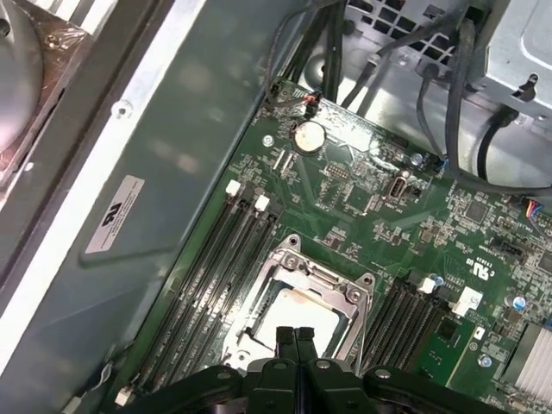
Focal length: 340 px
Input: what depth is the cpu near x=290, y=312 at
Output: 218 mm
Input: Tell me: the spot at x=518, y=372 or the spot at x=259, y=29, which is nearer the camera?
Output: the spot at x=259, y=29
